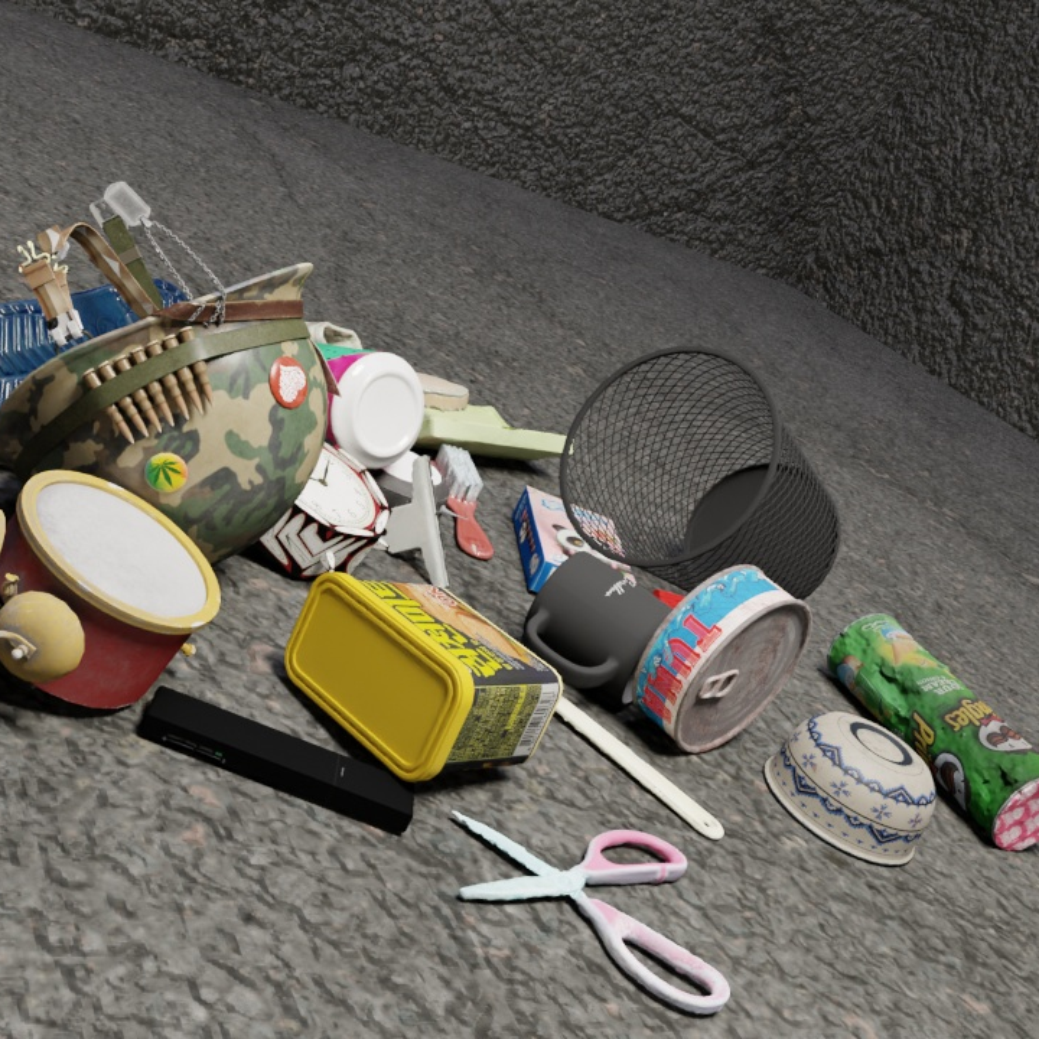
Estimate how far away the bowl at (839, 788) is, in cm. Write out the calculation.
Endpoints: (781, 745), (924, 831)
Physical size ≈ 11.7 cm
Size in pixels = sqrt((924 - 781)^2 + (831 - 745)^2) = 167 px
Focal length ≈ 1320 px
Distance from the camera = focal length * physical size / size in pixels = 1320 * 11.7 / 167 = 92.5 cm
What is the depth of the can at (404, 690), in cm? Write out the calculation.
Endpoints: (308, 590), (529, 757)
Physical size ≈ 16.2 cm
Size in pixels = sqrt((529 - 308)^2 + (757 - 590)^2) = 277 px
Distance from the camera = focal length * physical size / size in pixels = 1320 * 16.2 / 277 = 77.2 cm
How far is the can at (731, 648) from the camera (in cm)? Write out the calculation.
Endpoints: (777, 585), (667, 735)
Physical size ≈ 12.8 cm
Size in pixels = sqrt((777 - 667)^2 + (735 - 585)^2) = 186 px
Distance from the camera = focal length * physical size / size in pixels = 1320 * 12.8 / 186 = 90.8 cm
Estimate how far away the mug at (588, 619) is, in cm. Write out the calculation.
Endpoints: (535, 597), (644, 651)
Physical size ≈ 8.6 cm
Size in pixels = sqrt((644 - 535)^2 + (651 - 597)^2) = 122 px
Distance from the camera = focal length * physical size / size in pixels = 1320 * 8.6 / 122 = 93.0 cm
